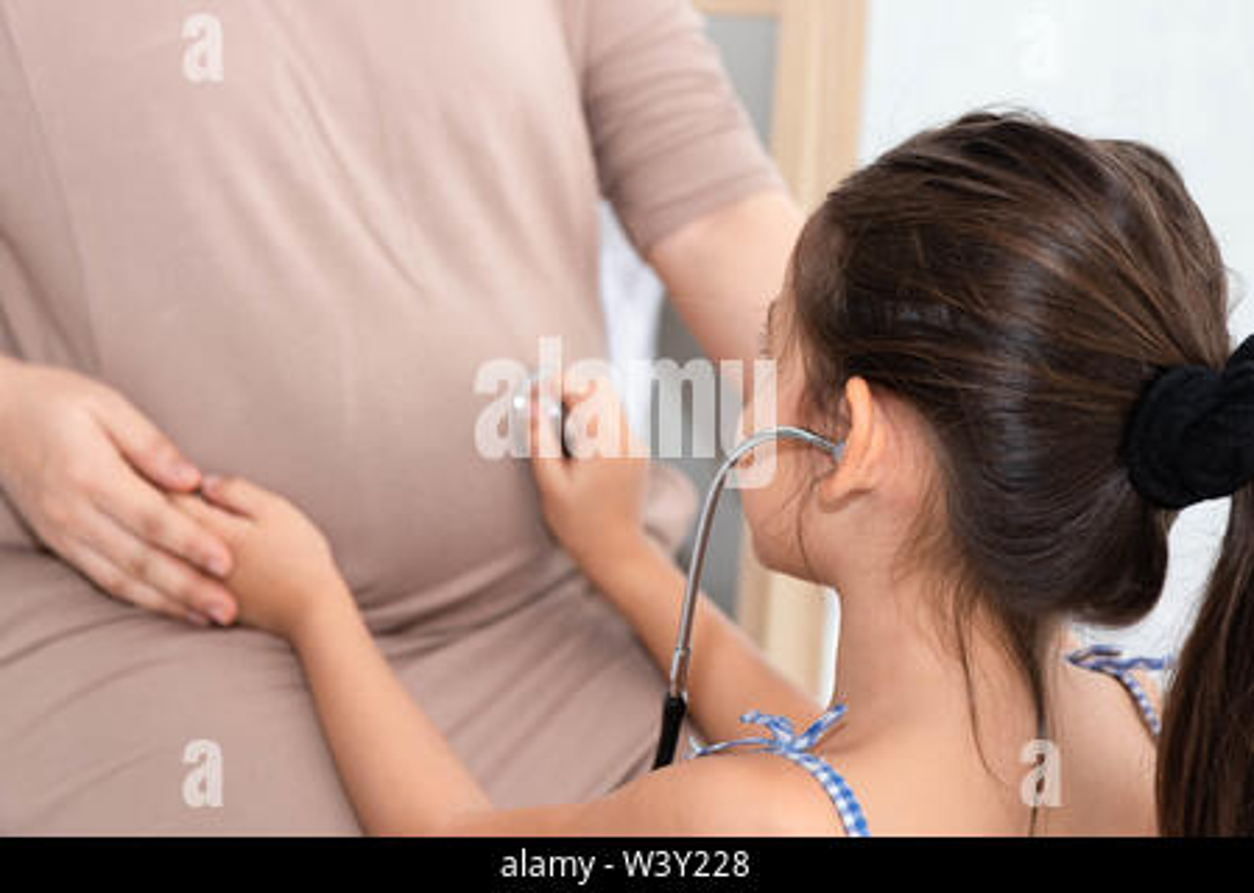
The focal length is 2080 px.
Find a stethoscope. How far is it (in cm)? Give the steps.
Location: (699, 551)
Edges: (674, 757), (727, 456)
Size in the image = √((727 − 674)² + (757 − 456)²) = 306 px
Physical size ≈ 13.1 cm
Distance = focal length × physical size ÷ size in the image = 2080 × 13.1 ÷ 306 = 89.0 cm
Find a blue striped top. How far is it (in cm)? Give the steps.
Location: (839, 785)
Edges: (688, 757), (1168, 668)
Size in the image = √((1168 − 688)² + (757 − 668)²) = 488 px
Physical size ≈ 19.3 cm
Distance = focal length × physical size ÷ size in the image = 2080 × 19.3 ÷ 488 = 82.3 cm
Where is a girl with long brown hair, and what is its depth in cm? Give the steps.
Location: (920, 526)
Edges: (350, 785), (1247, 366)
Size in the image = √((1247 − 350)² + (785 − 366)²) = 990 px
Physical size ≈ 37.9 cm
Distance = focal length × physical size ÷ size in the image = 2080 × 37.9 ÷ 990 = 79.6 cm
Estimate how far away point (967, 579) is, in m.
0.809
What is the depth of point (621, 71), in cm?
108.0
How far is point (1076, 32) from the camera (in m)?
1.181
